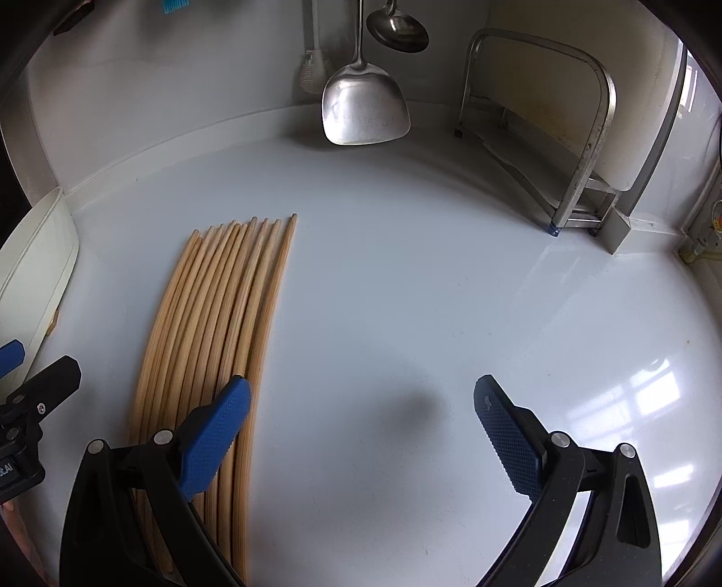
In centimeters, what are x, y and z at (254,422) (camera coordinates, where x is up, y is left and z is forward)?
(-5.4, 5.1, 11.5)

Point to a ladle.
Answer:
(397, 32)

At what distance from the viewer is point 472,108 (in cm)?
28.0

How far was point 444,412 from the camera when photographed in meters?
0.121

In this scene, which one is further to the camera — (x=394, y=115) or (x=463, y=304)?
(x=394, y=115)

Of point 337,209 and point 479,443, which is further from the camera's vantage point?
point 337,209

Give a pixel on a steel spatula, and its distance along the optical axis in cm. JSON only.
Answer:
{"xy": [363, 104], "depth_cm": 22.8}

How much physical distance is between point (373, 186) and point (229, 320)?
0.161m

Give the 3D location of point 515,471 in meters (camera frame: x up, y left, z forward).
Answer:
(-0.053, -0.049, 0.067)

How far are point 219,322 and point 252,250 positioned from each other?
0.189ft

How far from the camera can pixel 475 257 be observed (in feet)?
0.585

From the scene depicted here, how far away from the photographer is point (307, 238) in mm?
186

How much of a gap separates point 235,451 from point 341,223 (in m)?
0.162

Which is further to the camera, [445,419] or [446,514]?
[445,419]

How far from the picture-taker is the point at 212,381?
4.85 inches

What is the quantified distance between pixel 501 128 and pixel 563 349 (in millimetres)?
328

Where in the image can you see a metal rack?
[577,131]

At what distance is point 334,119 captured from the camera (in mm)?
236

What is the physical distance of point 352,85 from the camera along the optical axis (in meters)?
0.214

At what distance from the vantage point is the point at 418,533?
8.8 centimetres

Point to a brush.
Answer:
(313, 67)
